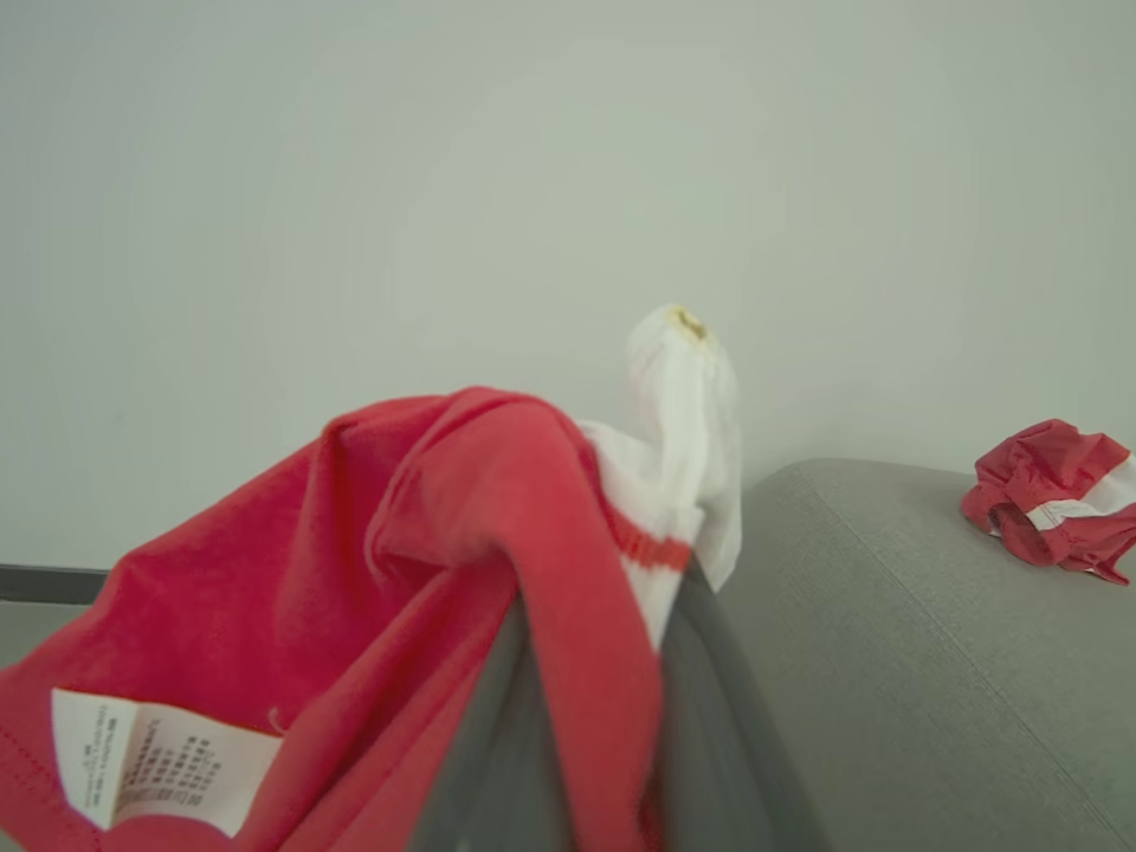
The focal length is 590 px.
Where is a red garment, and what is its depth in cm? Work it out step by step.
Position in the image: (1062, 497)
Edge pixels: (1034, 564), (1089, 434)
Apparent size = sqrt((1089 - 1034)^2 + (564 - 434)^2) = 141 px
Actual size: about 12.5 cm
Depth = focal length * actual size / apparent size = 590 * 12.5 / 141 = 52.3 cm
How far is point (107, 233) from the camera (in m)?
0.43
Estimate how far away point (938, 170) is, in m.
0.58
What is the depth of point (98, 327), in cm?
46.3
